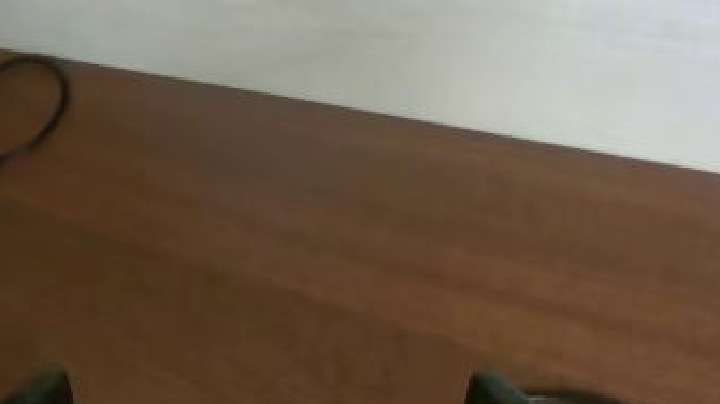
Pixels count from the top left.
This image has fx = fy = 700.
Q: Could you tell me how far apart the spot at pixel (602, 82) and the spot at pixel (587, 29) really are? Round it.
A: 4 cm
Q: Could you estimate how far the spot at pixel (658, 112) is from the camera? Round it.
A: 42 cm
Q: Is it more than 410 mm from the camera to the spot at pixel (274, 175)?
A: yes
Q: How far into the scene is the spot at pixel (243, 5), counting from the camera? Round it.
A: 47 cm
